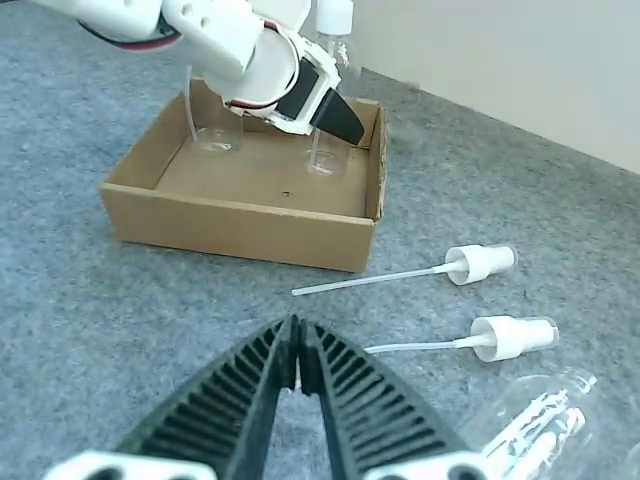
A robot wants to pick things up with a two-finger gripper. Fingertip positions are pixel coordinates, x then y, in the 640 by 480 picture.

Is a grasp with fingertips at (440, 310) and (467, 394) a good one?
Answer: No

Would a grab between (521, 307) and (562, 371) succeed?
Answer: Yes

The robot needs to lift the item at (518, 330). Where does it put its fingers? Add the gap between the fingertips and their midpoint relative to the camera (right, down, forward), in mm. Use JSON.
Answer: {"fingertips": [[486, 309], [523, 391]], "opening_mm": 50, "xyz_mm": [91, 56, 238]}

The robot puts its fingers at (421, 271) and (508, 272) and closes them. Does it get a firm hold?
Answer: No

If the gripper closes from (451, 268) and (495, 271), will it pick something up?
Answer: No

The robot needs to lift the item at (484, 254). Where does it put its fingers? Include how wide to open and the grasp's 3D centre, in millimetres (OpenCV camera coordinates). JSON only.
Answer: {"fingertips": [[459, 234], [501, 312]], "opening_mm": 65, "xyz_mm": [91, 18, 278]}

